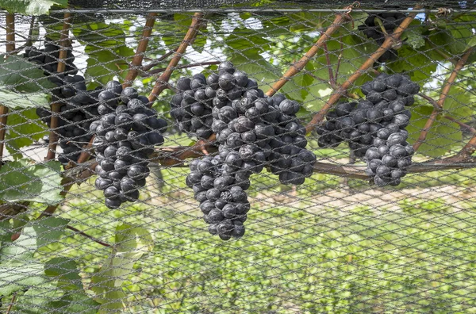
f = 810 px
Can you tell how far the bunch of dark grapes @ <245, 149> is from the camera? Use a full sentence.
The bunch of dark grapes @ <245, 149> appears at a camera distance of 82.4 cm.
